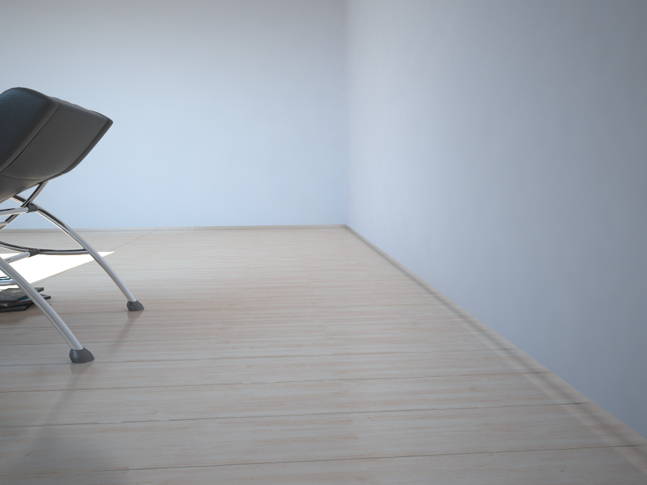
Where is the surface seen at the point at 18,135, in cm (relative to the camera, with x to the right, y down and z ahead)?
(-103, -36, 190)

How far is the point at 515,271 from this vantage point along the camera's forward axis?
1986 millimetres

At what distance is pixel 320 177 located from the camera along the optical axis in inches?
268

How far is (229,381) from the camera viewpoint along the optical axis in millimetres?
1781

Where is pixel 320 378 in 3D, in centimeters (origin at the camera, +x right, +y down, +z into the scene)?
(-1, 44, 180)

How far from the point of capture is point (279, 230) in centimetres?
666

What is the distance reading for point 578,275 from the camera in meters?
1.57

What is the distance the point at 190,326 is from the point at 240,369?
62cm

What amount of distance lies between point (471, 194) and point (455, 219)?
0.80ft

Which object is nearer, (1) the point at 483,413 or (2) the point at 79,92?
(1) the point at 483,413

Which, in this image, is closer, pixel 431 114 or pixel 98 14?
pixel 431 114

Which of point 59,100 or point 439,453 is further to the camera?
point 59,100

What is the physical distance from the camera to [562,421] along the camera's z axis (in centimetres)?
148

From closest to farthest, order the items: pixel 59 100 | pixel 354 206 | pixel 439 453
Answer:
pixel 439 453, pixel 59 100, pixel 354 206

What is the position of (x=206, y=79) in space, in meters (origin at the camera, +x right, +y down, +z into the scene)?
(-1.37, -1.92, 6.57)

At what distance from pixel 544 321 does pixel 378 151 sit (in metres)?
3.02

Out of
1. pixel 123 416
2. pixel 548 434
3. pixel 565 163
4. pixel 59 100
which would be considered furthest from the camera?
pixel 59 100

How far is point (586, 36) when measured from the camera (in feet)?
4.94

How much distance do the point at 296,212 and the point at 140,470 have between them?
566 centimetres

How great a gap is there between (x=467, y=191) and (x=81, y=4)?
18.8ft

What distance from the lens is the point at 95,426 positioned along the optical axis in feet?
4.80

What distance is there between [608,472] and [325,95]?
19.5 feet

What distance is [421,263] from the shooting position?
3.28 m
